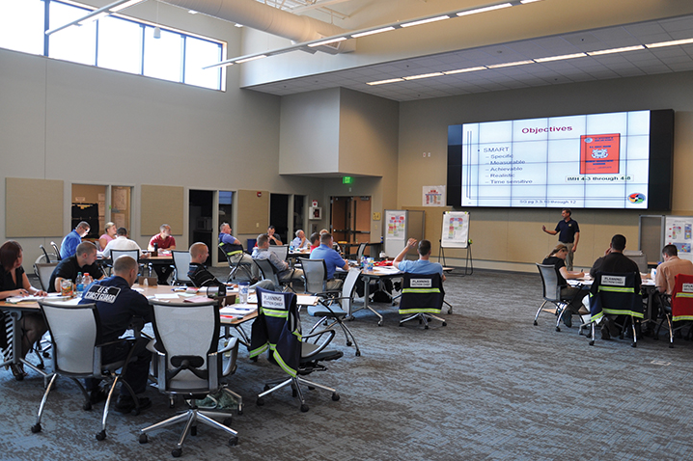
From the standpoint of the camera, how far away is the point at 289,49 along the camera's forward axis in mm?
10828

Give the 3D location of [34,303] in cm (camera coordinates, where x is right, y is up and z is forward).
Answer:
(-261, -61, 471)

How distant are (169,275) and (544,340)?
20.2 feet

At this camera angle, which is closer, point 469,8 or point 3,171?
point 469,8

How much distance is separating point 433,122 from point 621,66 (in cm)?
507

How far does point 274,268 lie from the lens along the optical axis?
27.6 feet

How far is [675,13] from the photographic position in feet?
27.3

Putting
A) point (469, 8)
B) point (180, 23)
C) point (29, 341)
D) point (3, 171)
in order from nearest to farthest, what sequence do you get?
point (29, 341) → point (469, 8) → point (3, 171) → point (180, 23)

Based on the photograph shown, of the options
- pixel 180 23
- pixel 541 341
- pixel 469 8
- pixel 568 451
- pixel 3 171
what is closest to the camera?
pixel 568 451

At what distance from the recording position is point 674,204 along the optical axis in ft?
38.8

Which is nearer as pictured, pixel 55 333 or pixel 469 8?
pixel 55 333

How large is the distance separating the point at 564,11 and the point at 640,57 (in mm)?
2452

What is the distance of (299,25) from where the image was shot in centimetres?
1070

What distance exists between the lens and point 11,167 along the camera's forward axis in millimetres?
11039

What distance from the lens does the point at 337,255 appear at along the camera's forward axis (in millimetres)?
7867

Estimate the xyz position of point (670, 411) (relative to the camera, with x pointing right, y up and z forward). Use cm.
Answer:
(253, -141, 441)

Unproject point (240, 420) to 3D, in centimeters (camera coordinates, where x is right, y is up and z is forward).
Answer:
(-76, -137, 408)

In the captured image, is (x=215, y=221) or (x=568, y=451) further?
(x=215, y=221)

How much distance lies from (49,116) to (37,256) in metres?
2.86

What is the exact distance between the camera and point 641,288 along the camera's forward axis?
6770 millimetres

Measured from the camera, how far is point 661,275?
6731mm

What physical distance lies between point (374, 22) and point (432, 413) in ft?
29.9

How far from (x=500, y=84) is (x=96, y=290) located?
456 inches
